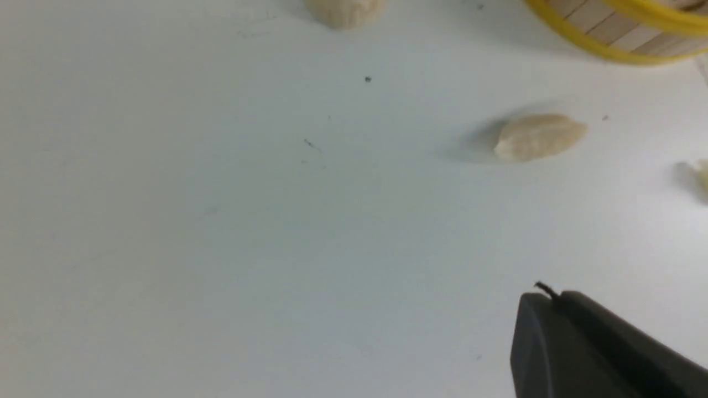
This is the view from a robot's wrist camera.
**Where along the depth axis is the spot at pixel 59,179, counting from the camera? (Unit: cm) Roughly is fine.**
30 cm

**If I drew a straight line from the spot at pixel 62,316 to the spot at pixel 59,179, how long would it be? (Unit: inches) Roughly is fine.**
3 in

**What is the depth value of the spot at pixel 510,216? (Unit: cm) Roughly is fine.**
35 cm

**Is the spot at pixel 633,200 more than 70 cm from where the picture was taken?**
Nope

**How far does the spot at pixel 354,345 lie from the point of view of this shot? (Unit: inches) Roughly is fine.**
12 in

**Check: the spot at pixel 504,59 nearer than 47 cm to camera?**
Yep

